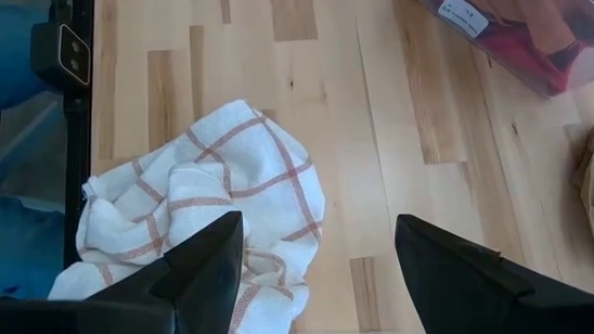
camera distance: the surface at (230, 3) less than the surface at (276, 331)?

No

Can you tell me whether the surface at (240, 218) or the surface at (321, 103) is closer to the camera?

The surface at (240, 218)

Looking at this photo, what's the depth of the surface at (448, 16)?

384 millimeters

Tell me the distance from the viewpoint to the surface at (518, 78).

378 millimeters

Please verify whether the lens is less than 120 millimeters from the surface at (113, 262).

No

